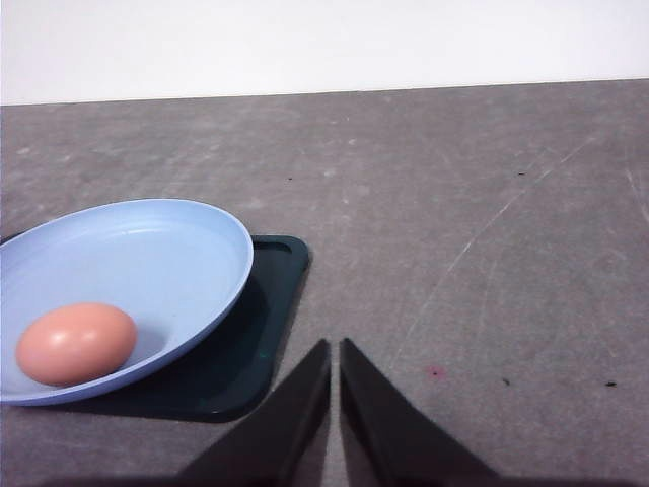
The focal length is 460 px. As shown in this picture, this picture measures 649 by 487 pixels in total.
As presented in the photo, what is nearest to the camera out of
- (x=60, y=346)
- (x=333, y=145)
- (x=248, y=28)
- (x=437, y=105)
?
(x=60, y=346)

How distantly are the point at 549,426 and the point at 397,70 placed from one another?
22.20 inches

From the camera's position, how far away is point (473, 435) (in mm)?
223

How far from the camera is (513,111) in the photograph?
58.1 cm

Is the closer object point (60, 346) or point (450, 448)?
point (450, 448)

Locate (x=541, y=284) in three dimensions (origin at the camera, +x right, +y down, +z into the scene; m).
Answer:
(0.140, 0.028, 0.310)

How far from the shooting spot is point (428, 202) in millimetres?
410

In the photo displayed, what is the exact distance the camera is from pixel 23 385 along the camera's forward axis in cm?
25.3

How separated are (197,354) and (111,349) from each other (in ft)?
0.158

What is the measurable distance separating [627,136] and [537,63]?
0.680 ft

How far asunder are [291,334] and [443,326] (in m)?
0.095

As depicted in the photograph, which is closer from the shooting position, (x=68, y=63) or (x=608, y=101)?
(x=608, y=101)

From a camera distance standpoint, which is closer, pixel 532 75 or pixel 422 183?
pixel 422 183

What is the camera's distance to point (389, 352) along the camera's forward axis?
0.270 m

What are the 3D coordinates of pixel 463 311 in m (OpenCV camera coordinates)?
(0.084, 0.045, 0.294)

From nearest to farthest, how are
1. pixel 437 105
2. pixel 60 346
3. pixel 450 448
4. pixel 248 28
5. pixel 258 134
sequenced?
pixel 450 448, pixel 60 346, pixel 258 134, pixel 437 105, pixel 248 28

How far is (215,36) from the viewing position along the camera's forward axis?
67.6 centimetres

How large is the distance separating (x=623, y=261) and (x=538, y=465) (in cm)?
18.2

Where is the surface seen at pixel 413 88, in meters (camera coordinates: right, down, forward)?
(0.120, -0.230, 0.687)

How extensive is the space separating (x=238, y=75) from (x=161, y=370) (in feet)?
1.809

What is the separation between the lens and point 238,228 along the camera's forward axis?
0.334m

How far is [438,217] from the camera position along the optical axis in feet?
1.273

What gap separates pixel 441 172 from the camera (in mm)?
456
